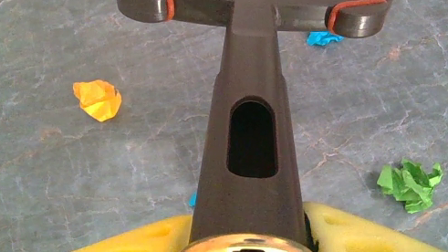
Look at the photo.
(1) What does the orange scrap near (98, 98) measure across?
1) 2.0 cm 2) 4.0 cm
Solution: 2
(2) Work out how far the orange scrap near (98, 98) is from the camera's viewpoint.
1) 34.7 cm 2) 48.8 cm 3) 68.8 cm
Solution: 1
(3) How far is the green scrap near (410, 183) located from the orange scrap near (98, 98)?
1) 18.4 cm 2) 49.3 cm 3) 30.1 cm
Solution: 3
